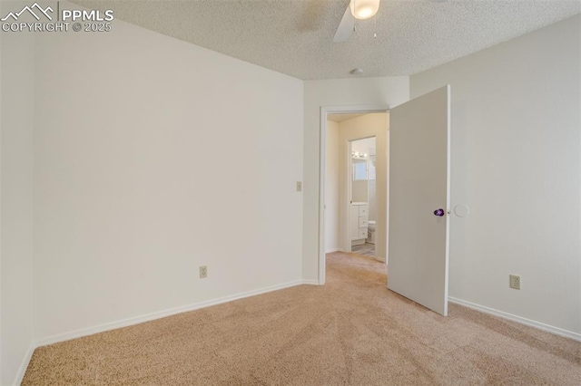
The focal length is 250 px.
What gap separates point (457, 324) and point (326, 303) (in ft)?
3.56

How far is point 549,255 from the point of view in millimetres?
1975

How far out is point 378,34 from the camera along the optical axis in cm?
208

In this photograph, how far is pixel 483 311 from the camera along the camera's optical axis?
2295mm

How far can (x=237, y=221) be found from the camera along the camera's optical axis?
99.6 inches

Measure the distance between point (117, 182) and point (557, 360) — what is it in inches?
131

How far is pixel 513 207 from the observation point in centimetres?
215

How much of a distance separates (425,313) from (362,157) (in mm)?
4343

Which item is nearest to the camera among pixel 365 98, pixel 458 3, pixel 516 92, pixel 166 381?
pixel 166 381

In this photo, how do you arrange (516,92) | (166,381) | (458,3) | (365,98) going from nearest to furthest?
1. (166,381)
2. (458,3)
3. (516,92)
4. (365,98)

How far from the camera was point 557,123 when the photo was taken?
6.39ft

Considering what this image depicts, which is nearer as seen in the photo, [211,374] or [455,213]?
[211,374]

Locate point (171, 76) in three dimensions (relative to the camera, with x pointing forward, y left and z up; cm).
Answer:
(216, 104, 101)

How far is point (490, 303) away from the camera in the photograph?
227cm

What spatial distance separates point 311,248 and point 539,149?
7.36ft

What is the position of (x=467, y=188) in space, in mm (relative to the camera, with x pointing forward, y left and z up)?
(2418, -1724, 40)

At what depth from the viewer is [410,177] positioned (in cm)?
255

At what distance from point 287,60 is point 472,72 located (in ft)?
5.88

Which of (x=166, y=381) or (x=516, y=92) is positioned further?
(x=516, y=92)

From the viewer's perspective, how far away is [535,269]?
2041 millimetres

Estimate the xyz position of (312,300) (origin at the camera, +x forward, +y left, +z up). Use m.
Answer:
(2.48, -0.22, -1.07)

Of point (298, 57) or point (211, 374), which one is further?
point (298, 57)

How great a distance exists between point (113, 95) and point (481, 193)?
328 cm
